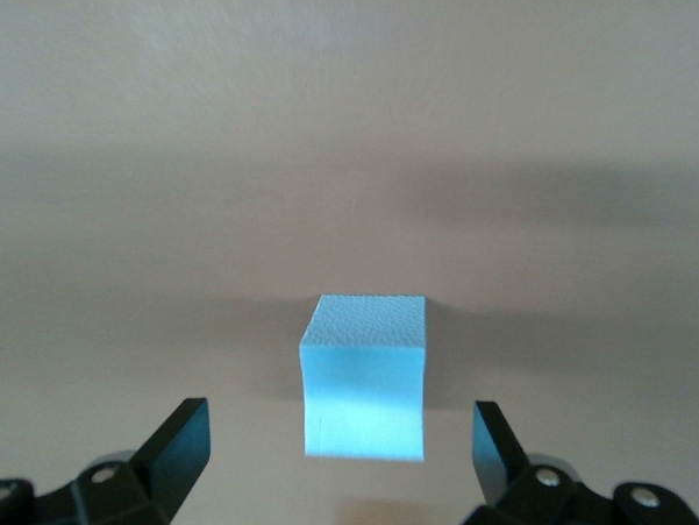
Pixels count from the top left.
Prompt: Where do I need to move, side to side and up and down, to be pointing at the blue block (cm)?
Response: 0.6 cm to the right, 1.0 cm up.

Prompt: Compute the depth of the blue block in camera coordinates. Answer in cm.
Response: 20.3 cm.

